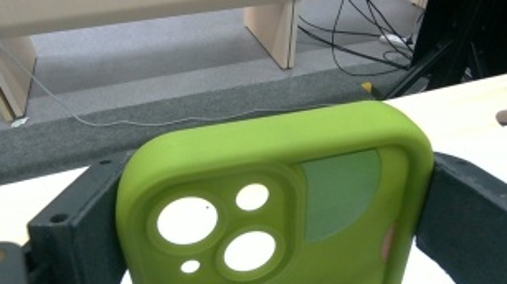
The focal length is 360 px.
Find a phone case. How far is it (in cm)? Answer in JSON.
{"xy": [268, 208], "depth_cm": 8.0}
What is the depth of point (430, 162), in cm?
8.3
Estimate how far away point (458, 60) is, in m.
1.304
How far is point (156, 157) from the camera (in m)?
0.073
